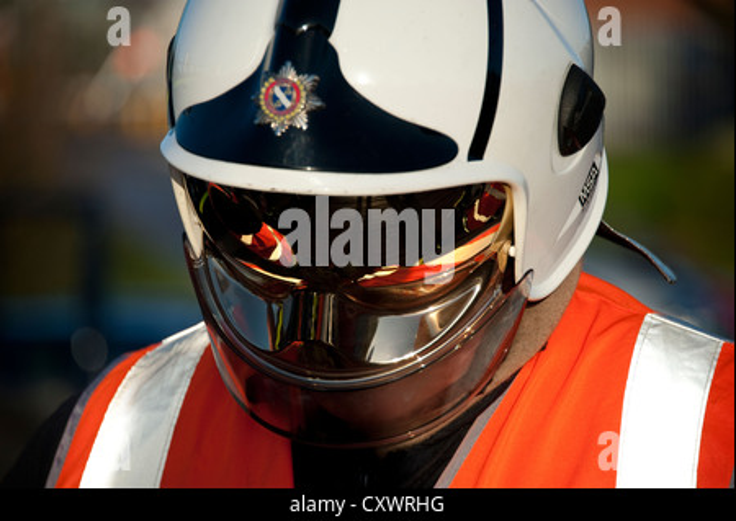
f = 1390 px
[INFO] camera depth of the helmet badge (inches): 32.2
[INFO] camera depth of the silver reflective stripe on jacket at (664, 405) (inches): 33.5
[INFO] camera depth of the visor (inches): 33.9
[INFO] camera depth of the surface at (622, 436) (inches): 33.3
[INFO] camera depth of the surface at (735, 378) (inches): 33.6
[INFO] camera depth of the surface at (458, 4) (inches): 33.2
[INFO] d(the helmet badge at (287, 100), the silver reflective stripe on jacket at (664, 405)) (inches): 11.6
